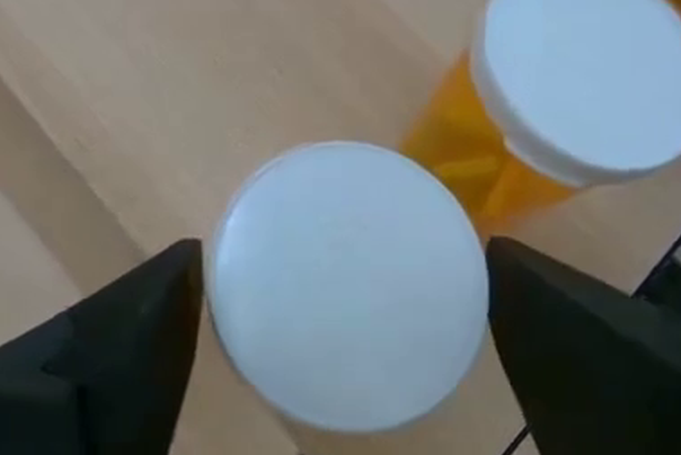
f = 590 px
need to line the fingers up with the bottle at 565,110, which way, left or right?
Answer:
right
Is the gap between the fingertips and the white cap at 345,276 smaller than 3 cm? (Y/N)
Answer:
Y
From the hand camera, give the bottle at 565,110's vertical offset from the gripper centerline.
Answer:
2.8 cm up
